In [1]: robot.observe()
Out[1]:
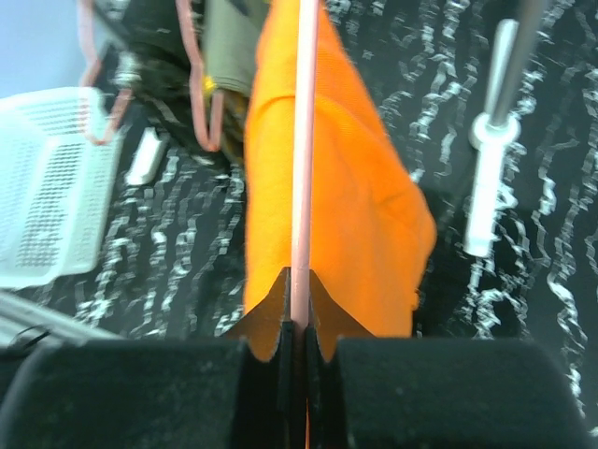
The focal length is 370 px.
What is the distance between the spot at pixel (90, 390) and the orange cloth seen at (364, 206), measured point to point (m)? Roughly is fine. approx. 0.18 m
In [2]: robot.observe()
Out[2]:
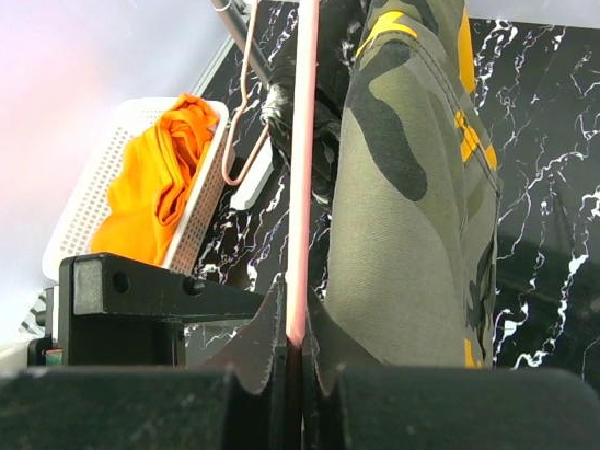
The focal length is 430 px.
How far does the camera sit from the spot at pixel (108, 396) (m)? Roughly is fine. approx. 0.03 m
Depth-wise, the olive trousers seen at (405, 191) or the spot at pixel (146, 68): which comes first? the olive trousers seen at (405, 191)
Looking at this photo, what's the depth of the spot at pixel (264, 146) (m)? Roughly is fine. approx. 0.73 m
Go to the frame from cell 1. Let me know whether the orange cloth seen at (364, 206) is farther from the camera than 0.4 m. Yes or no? no
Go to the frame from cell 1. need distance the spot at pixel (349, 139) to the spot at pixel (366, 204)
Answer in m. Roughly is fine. approx. 0.04 m
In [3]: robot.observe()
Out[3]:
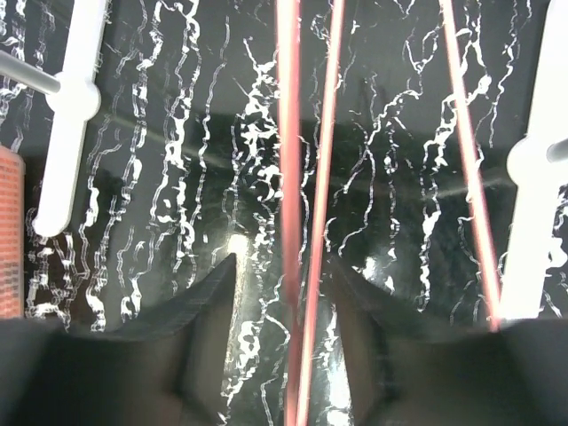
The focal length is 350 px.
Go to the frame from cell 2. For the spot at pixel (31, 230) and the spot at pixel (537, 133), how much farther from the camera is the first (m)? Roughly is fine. approx. 0.20 m
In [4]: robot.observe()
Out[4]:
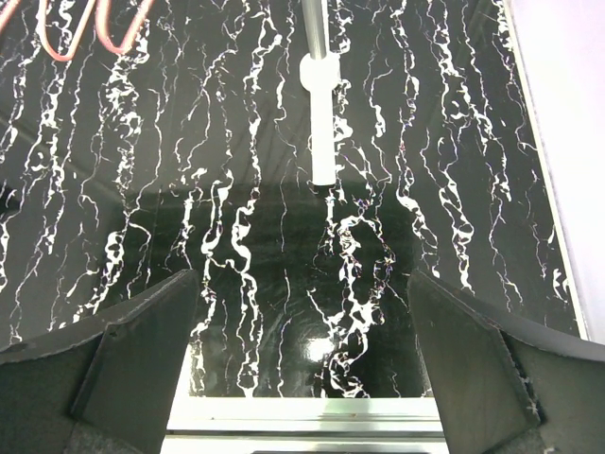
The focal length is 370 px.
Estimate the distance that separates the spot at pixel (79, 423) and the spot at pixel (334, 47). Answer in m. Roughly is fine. approx. 0.60 m
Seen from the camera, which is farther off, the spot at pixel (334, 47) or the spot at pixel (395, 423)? the spot at pixel (334, 47)
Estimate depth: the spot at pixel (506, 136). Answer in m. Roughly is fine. approx. 0.50 m
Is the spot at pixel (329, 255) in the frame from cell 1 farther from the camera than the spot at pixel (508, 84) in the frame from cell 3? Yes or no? no
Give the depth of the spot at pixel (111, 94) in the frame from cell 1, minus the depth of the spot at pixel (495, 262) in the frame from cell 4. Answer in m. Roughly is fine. 0.32 m
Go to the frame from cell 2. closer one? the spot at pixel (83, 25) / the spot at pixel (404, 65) the spot at pixel (404, 65)
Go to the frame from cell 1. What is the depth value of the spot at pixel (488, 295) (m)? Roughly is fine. approx. 0.48 m
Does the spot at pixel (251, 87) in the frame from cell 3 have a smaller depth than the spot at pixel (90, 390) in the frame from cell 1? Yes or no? no
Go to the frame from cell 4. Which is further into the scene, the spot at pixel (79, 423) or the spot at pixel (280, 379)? the spot at pixel (280, 379)
